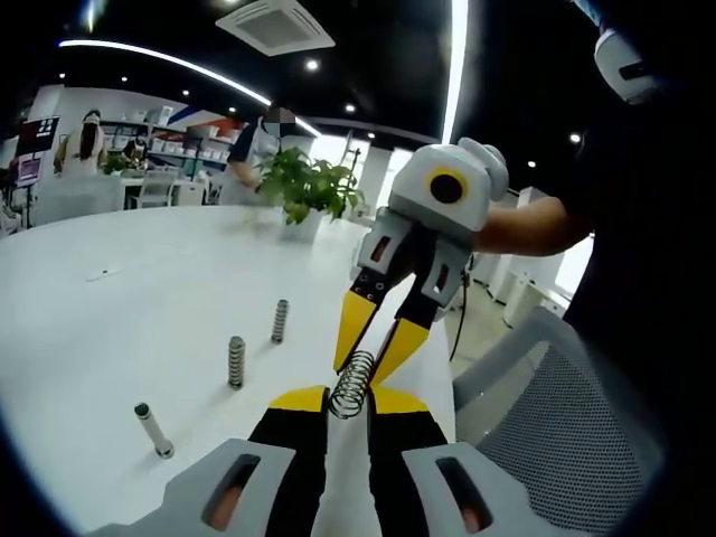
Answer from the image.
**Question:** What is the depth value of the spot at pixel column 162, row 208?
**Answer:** 78 centimetres

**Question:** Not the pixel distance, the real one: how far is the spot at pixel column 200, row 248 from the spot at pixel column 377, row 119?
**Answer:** 479 centimetres

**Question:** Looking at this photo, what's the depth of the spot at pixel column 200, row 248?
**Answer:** 49 centimetres

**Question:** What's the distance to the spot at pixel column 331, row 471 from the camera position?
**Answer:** 14 centimetres

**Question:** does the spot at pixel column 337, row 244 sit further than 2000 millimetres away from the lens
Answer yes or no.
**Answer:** No

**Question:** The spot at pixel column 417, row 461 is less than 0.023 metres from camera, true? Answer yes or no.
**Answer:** No

